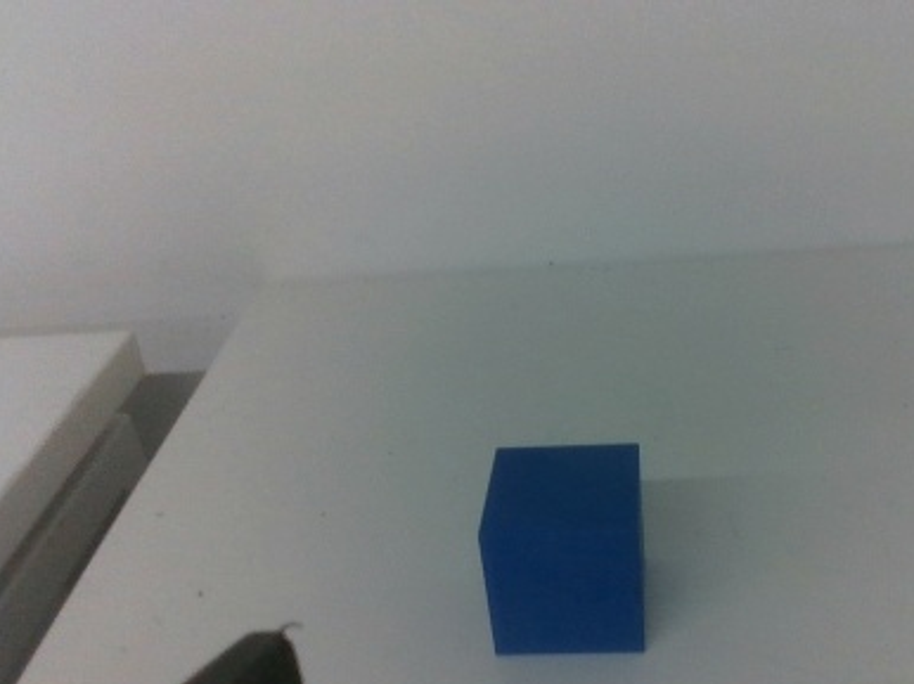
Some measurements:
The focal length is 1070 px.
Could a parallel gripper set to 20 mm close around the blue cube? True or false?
false

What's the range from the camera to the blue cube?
327 mm

